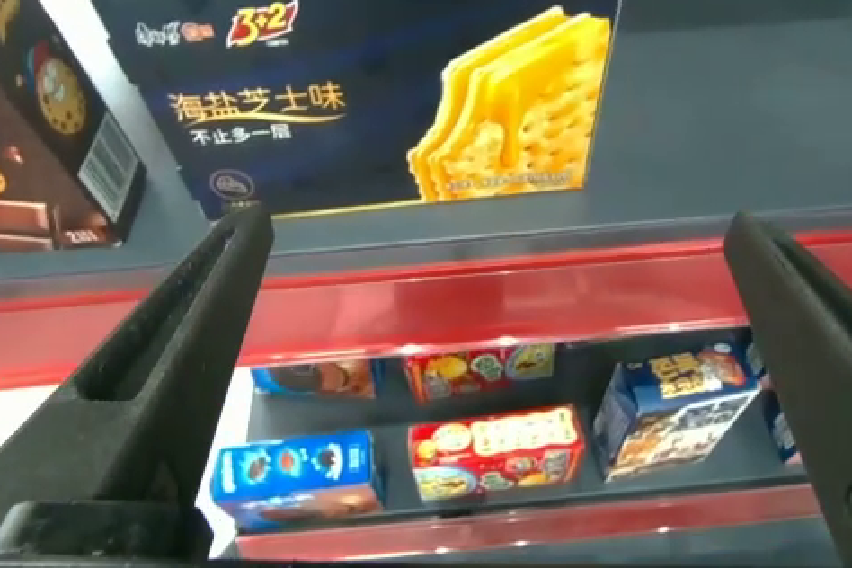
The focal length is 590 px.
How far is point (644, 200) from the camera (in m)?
0.233
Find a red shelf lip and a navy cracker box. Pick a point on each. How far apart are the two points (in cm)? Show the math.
Red shelf lip: pixel (640, 516), depth ≈ 52.9 cm
Navy cracker box: pixel (365, 67), depth ≈ 18.3 cm
Offset across the image ≈ 35.2 cm
Depth offset = 52.9 − 18.3 = 34.6 cm
Total distance = √(offset across the image² + depth offset²) = √(35.2² + 34.6²) = 49.4 cm
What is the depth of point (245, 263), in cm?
11.2
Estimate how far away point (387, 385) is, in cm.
58.7
